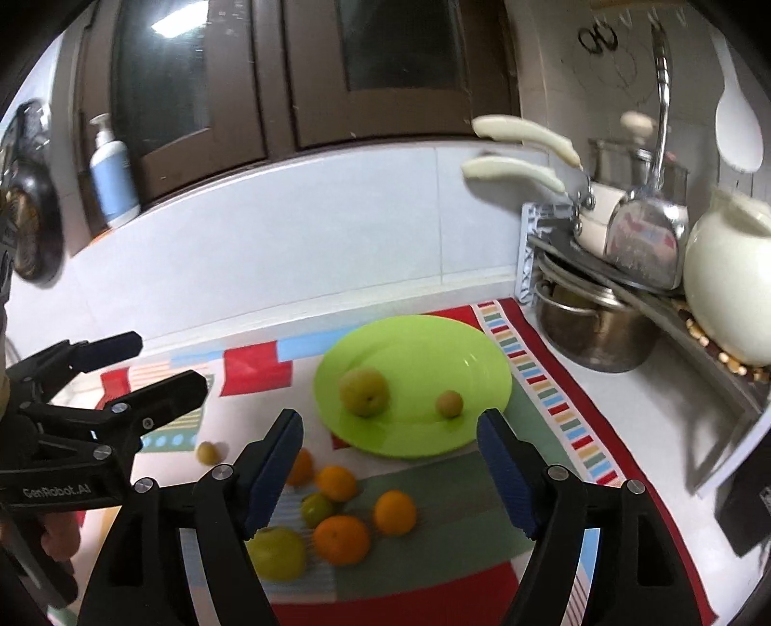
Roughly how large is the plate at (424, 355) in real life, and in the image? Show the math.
Physical span: about 21.5 cm
Opposite edges: (315, 397), (511, 375)
Span in the image = sqrt((511 - 315)^2 + (397 - 375)^2) = 197 px
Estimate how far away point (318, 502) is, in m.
0.20
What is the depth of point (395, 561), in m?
0.18
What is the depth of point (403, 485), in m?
0.23
